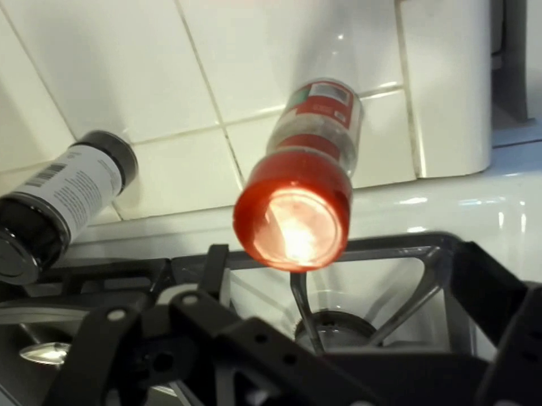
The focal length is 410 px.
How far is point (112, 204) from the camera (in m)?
0.33
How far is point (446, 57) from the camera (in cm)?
21.8
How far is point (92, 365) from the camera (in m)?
0.09
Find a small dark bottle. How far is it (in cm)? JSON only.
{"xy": [65, 197], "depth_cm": 23.4}
